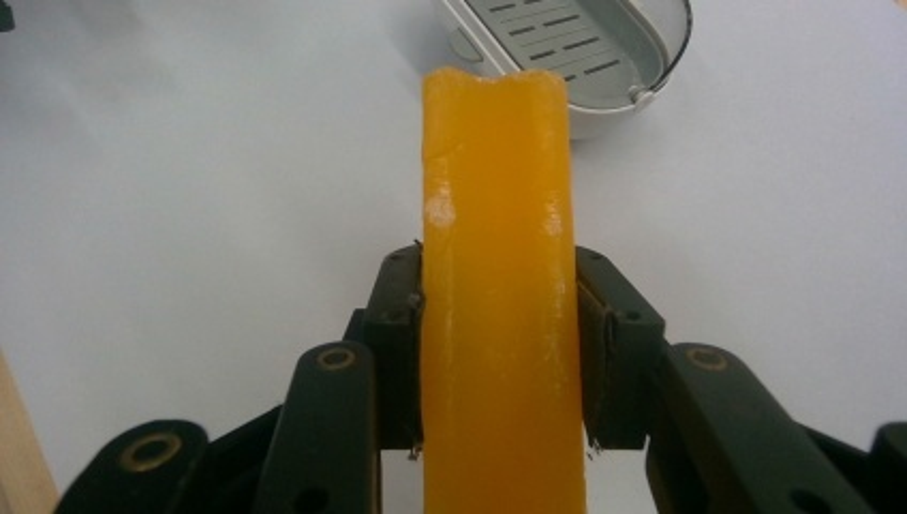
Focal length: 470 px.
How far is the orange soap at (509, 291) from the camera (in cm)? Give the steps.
Actual size ≈ 2.7 cm
Opposite edges: (426, 294), (573, 289)
Size in the image = √((573 − 426)² + (294 − 289)²) = 147 px
Depth = focal length × actual size / size in the image = 470 × 2.7 / 147 = 8.6 cm
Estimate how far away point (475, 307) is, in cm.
8.5
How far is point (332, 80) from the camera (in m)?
0.253
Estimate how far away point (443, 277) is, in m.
0.087
